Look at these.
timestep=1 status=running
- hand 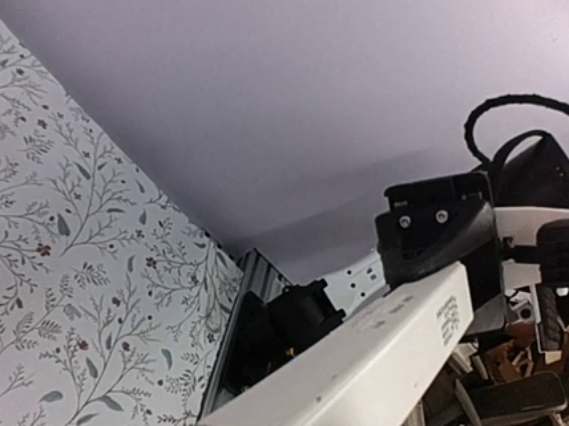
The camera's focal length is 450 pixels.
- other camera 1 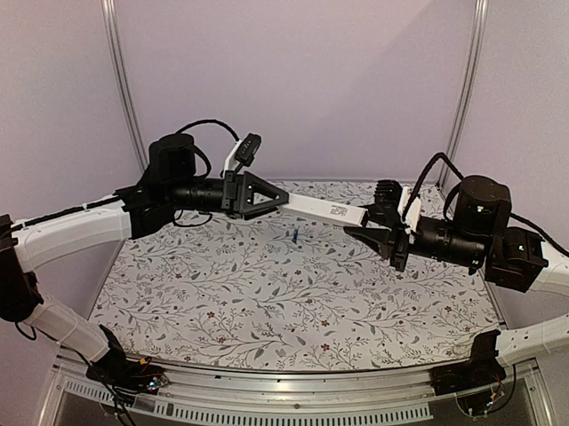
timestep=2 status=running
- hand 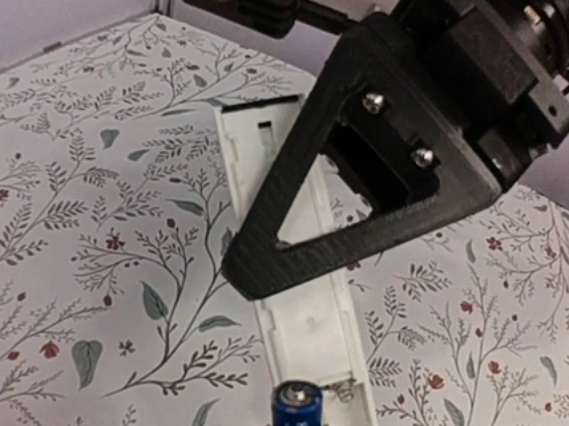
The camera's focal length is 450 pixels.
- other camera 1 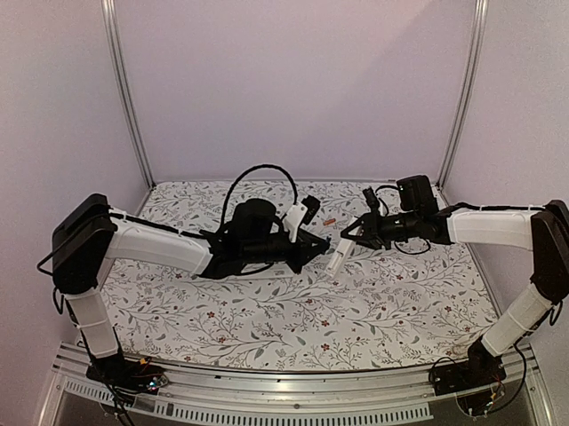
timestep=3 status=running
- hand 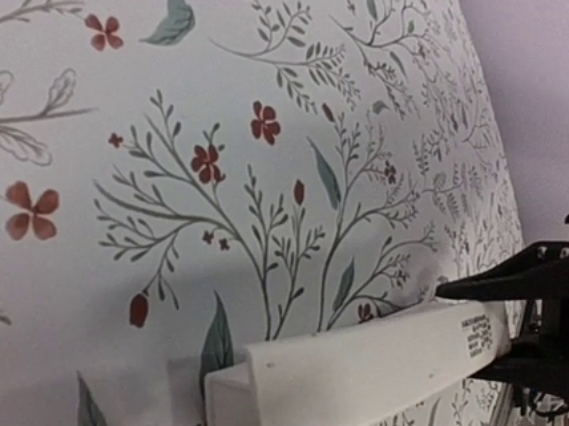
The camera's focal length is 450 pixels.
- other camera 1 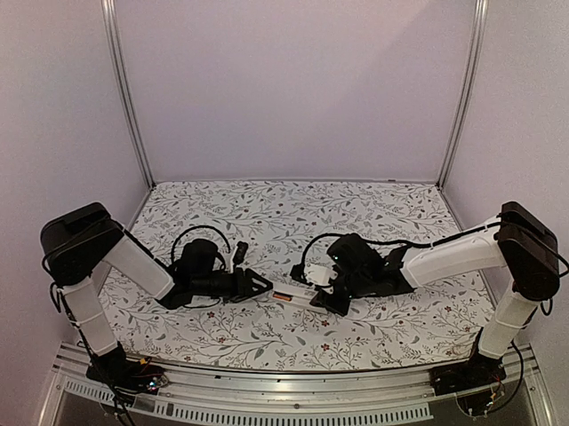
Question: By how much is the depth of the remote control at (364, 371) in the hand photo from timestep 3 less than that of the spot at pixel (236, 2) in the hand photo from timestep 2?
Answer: 43 mm.

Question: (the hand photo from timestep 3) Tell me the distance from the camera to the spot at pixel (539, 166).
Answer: 626 mm.

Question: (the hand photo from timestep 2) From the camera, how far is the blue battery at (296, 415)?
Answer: 82 mm.

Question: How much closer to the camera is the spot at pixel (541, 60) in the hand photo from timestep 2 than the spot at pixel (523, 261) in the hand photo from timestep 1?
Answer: 93 mm.

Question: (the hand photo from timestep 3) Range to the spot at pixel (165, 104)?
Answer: 126 mm.

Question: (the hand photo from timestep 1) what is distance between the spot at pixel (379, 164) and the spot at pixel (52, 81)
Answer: 540 mm.

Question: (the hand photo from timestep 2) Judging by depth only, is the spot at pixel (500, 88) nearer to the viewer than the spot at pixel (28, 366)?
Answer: Yes.

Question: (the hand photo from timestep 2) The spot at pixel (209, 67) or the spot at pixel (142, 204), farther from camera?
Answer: The spot at pixel (209, 67).

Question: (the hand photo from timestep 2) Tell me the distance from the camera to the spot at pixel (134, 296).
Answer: 290 mm.

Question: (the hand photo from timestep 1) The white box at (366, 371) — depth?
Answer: 108 mm.

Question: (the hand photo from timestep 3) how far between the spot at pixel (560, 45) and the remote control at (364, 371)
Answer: 657 mm.

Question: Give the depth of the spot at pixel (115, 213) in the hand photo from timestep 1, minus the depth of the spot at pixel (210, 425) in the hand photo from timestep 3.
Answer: 479 mm.

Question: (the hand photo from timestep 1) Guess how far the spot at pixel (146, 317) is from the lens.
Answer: 527 mm.

